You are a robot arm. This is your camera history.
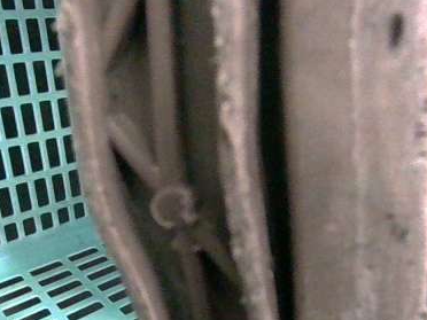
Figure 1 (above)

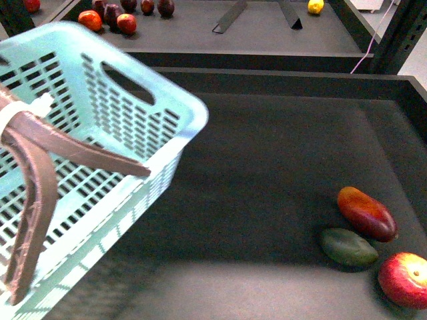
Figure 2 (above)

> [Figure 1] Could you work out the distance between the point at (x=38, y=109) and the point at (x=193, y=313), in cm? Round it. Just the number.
28
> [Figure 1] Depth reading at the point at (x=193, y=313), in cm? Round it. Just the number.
6
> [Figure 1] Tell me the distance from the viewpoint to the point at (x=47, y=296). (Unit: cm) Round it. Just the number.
30
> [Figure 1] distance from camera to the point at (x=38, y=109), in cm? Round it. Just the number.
31
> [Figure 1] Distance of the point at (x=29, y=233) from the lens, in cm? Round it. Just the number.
32
